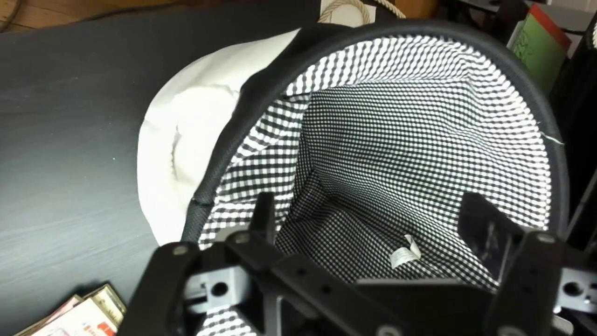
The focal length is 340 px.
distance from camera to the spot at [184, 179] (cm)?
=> 33.4 centimetres
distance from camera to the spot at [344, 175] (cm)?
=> 57.9 centimetres
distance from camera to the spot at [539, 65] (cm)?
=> 106.3 centimetres
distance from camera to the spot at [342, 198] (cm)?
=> 63.4 centimetres
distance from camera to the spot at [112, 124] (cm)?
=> 56.2 centimetres
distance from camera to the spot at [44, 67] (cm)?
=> 51.1 centimetres
